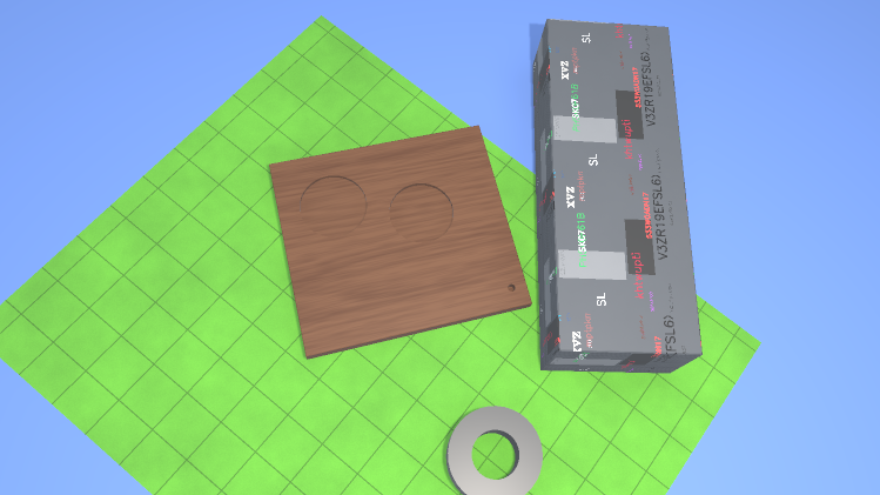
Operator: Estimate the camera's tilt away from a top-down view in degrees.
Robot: 20
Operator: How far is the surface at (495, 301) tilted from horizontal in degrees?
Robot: 0
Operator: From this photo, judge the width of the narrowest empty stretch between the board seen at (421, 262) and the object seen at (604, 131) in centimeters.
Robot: 0.7
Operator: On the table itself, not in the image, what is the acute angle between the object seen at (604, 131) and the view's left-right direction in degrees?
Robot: 89
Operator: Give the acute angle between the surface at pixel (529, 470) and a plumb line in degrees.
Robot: 90
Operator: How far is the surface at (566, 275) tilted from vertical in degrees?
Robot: 90
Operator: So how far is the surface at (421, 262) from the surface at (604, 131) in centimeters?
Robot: 16.4
